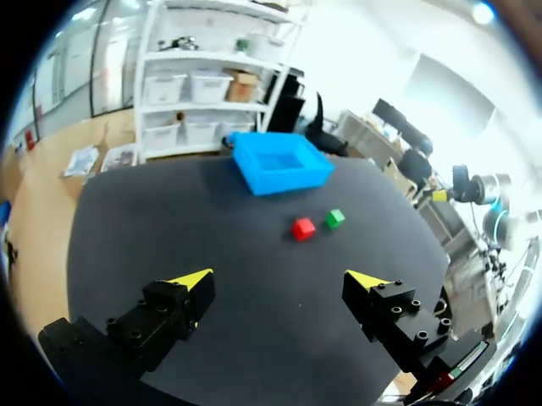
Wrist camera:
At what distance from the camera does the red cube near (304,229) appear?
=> 33.6 cm.
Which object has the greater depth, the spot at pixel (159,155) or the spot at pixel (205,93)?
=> The spot at pixel (159,155).
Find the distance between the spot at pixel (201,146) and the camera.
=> 138.9 cm.
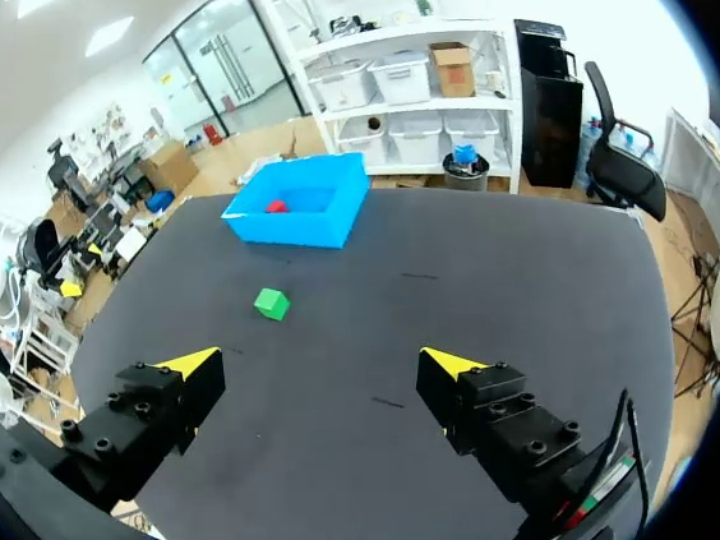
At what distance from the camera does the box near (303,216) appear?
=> 36.6 cm.
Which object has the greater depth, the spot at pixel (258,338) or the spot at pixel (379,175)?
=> The spot at pixel (379,175).
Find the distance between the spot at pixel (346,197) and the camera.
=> 39.5 cm.
